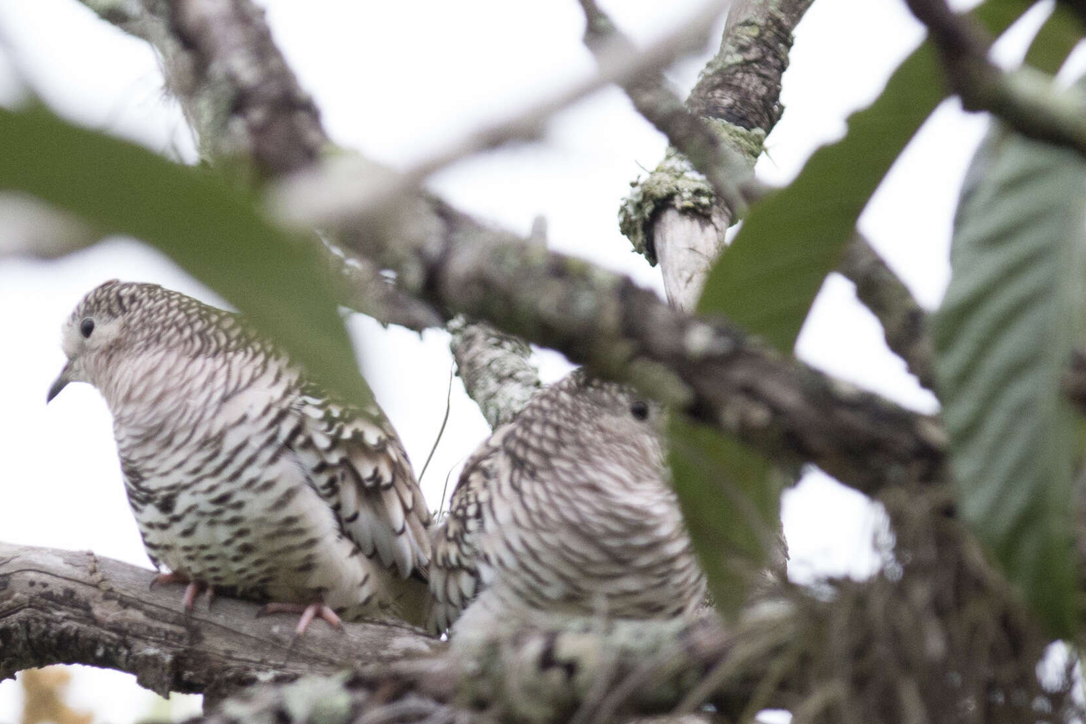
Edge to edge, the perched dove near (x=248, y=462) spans 0.075 m.
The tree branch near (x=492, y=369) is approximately 0.029 m in width.
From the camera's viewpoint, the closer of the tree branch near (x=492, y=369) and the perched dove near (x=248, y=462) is the perched dove.
